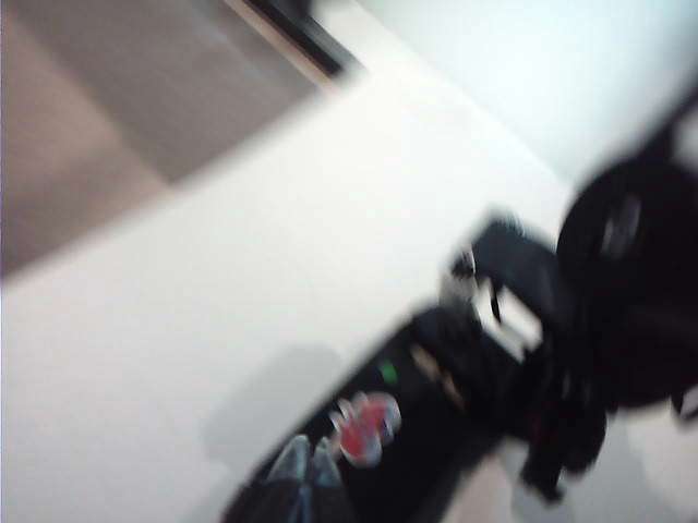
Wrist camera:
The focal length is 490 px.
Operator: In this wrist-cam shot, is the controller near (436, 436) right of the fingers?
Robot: Yep.
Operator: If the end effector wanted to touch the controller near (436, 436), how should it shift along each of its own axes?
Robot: Right 2.3 inches, down 6.7 inches and forward 6.3 inches.
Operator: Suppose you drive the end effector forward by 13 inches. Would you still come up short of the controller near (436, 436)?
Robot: Nope.
